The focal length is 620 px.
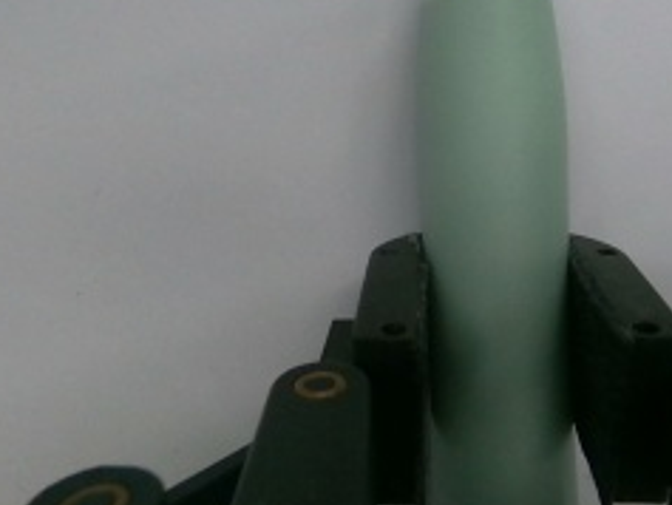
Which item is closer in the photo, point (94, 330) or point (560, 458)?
point (560, 458)

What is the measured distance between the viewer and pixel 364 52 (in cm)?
11.8

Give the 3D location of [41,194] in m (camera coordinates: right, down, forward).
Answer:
(-0.051, -0.010, 0.116)

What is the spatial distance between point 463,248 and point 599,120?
51mm

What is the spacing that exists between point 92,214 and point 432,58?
66mm

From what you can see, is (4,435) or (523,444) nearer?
(523,444)

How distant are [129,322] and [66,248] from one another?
0.02m

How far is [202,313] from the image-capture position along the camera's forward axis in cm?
11.2

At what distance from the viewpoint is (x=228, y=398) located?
0.11m

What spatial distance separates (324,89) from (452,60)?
3.6 centimetres

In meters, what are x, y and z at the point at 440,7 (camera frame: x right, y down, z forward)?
(0.015, -0.036, 0.088)

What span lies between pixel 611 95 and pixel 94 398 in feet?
0.36

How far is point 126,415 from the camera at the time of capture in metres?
0.11

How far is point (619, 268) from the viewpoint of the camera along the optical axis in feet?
0.27

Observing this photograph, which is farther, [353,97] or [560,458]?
[353,97]

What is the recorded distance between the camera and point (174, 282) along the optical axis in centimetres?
11.3

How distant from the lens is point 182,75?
0.12 m

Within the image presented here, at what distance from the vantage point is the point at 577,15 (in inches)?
4.61

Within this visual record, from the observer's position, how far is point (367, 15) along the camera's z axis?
11.9 centimetres

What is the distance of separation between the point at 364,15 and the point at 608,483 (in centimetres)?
9.2

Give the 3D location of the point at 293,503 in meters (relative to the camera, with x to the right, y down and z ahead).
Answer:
(-0.003, 0.022, 0.054)
